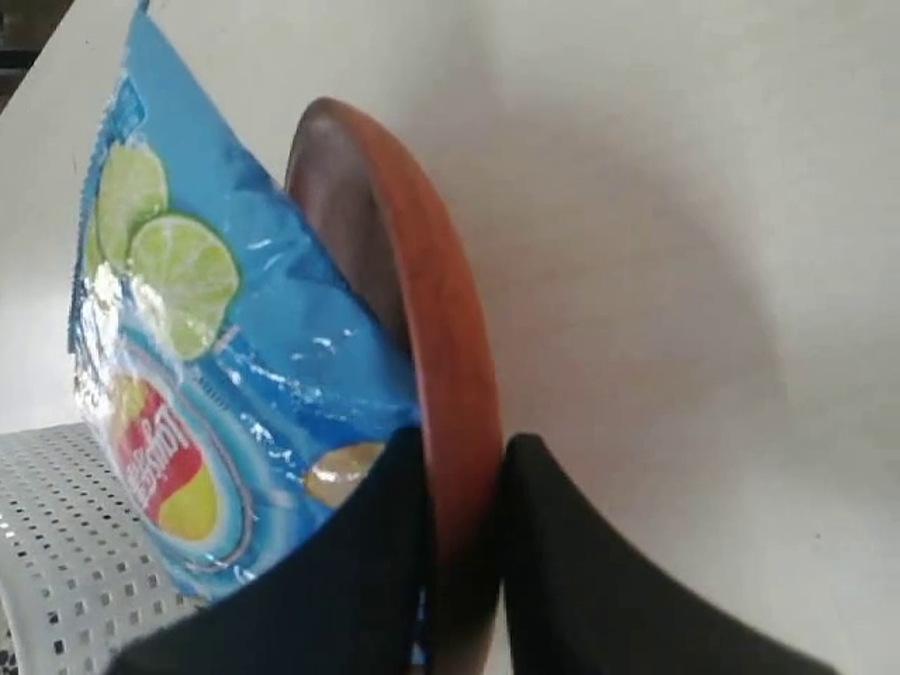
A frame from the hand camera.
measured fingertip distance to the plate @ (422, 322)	3.8 cm.
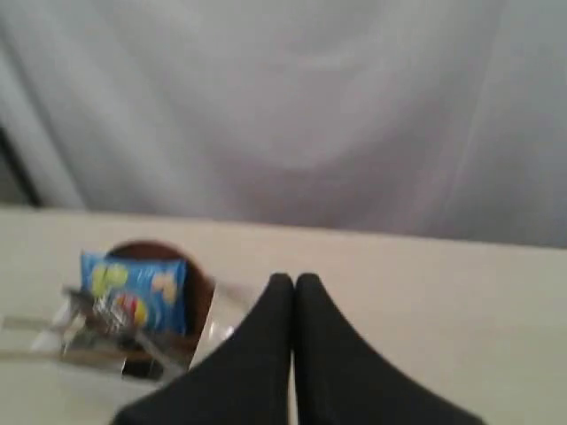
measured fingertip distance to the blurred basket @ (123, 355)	40.9 cm.
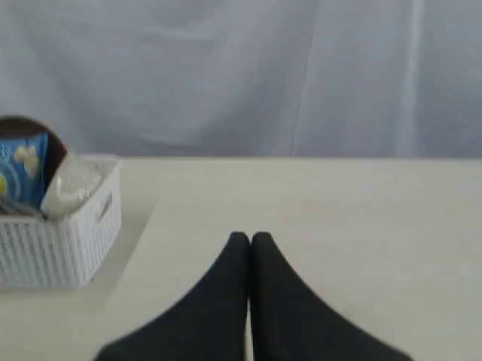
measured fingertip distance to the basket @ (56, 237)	30.9 cm.
